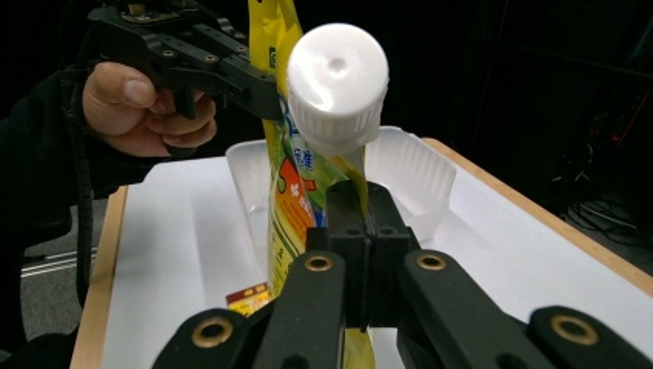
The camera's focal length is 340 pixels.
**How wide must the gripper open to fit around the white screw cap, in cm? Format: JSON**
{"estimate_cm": 2.5}

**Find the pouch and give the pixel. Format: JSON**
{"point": [290, 180]}

